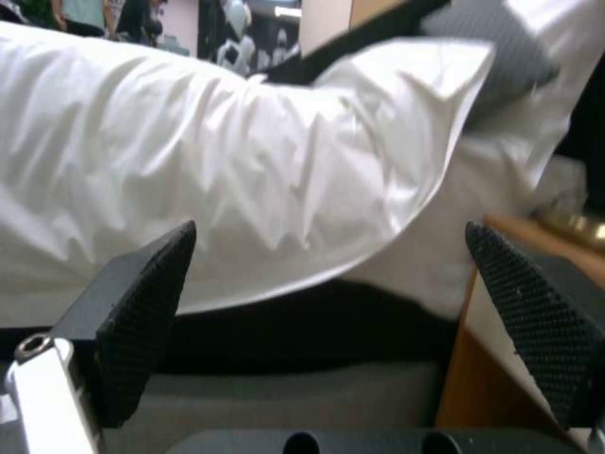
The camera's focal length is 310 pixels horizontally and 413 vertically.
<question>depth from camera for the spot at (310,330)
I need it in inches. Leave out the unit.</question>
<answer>18.9</answer>
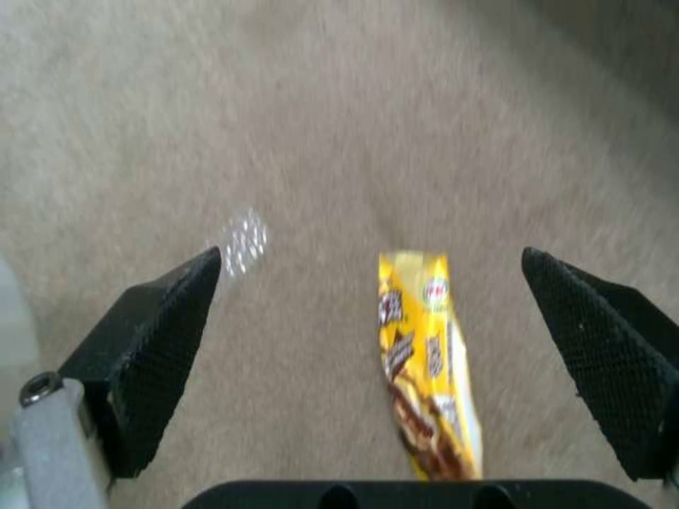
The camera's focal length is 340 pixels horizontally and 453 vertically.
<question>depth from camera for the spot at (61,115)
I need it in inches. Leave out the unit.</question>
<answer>15.9</answer>
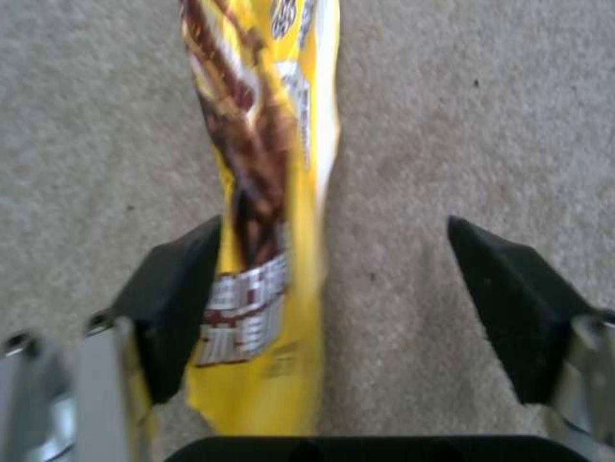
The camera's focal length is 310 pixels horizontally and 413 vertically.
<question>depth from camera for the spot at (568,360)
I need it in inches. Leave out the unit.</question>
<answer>3.1</answer>
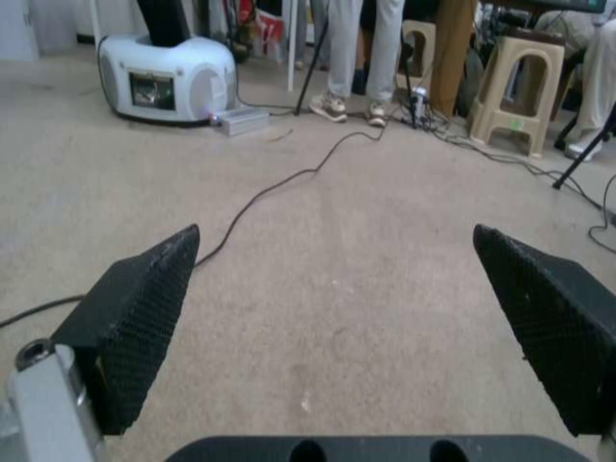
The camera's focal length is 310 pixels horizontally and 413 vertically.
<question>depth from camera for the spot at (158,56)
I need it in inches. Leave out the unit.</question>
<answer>46.4</answer>
